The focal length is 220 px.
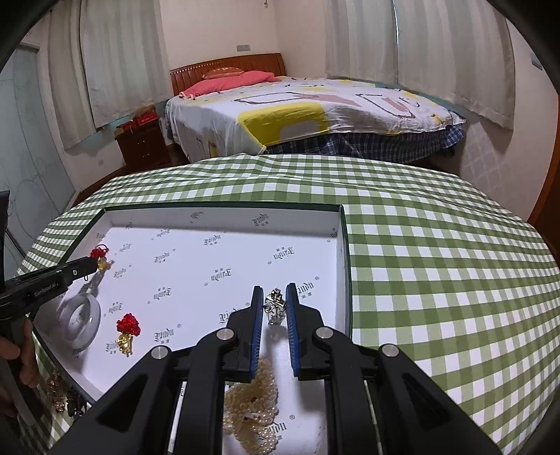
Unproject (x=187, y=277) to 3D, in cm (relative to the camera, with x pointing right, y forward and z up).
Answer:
(-8.1, 18.9, -3.5)

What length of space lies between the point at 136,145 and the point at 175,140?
0.462m

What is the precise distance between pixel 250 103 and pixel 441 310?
619mm

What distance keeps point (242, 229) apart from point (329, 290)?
111 mm

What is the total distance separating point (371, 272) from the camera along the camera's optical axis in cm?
17.3

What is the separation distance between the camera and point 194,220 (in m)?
0.231

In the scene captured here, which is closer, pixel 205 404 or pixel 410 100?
pixel 205 404

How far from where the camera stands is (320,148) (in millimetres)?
496

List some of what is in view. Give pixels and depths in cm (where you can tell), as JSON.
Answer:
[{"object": "red-and-gold charm", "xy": [128, 331], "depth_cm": 14.3}, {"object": "pale translucent bangle", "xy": [82, 320]}, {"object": "cream pearl strand", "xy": [257, 410]}, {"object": "small silver trinket", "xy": [275, 308]}]

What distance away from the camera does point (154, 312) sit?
163 millimetres

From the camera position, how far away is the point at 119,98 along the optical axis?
1404mm

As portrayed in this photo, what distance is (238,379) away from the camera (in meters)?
0.062

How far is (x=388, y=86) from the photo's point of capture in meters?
1.138

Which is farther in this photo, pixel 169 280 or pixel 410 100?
pixel 410 100

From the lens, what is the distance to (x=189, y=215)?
228mm

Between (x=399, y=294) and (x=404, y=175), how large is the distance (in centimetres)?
27.6

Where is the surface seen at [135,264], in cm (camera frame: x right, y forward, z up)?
(-15.7, 20.8, -2.7)

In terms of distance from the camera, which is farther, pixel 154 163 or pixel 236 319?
pixel 154 163
